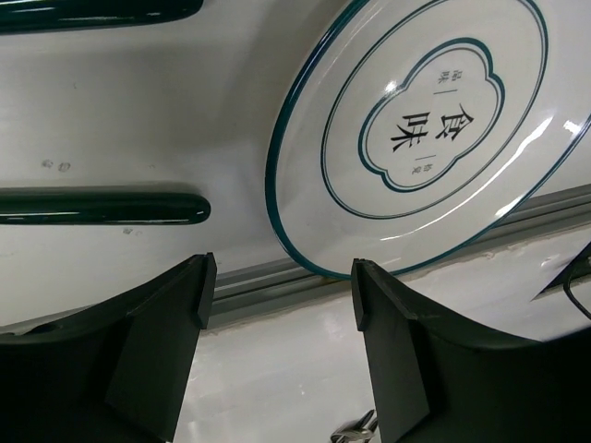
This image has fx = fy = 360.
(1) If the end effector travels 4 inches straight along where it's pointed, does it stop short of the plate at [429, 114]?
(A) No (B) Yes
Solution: A
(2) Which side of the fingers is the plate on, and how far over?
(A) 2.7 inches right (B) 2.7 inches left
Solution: A
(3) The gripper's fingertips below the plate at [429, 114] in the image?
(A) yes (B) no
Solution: A
